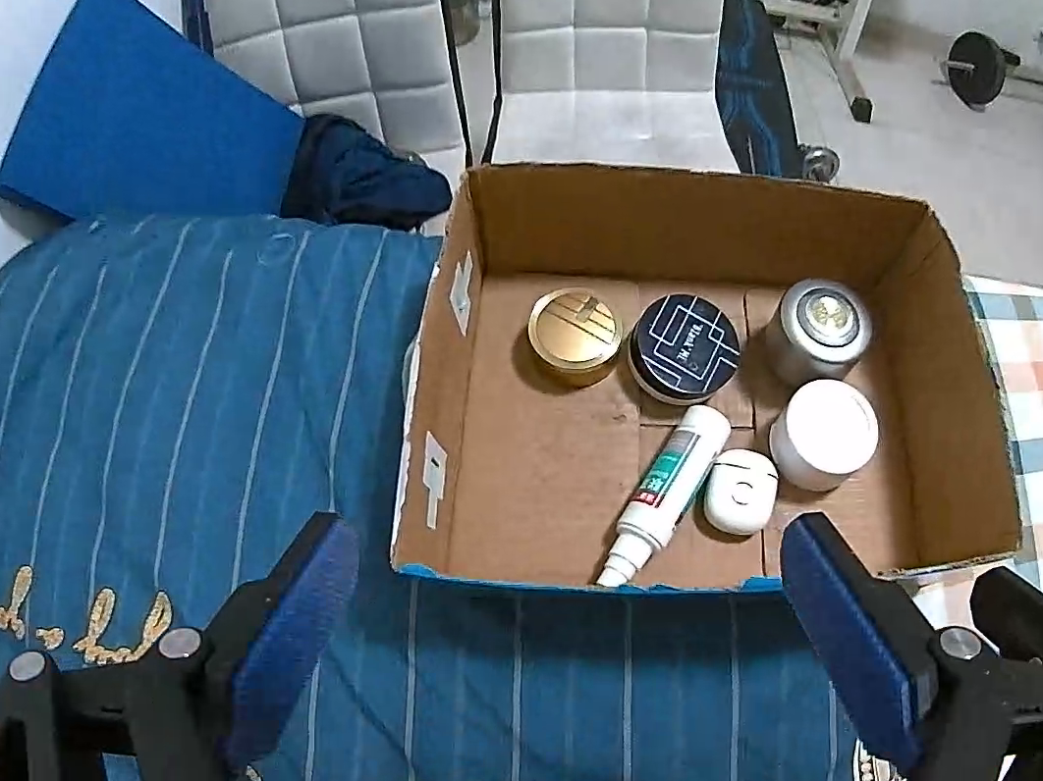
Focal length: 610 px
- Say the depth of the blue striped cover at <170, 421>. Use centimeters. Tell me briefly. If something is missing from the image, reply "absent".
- Looking through the camera, the blue striped cover at <170, 421> is about 36.3 cm away.
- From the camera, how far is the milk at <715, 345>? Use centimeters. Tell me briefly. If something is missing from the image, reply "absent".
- absent
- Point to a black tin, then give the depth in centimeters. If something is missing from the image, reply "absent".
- <683, 344>, 39.4 cm
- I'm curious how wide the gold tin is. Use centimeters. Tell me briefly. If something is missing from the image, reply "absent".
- A gripper closing on the gold tin needs an opening of about 6.0 cm.
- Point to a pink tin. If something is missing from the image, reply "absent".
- absent
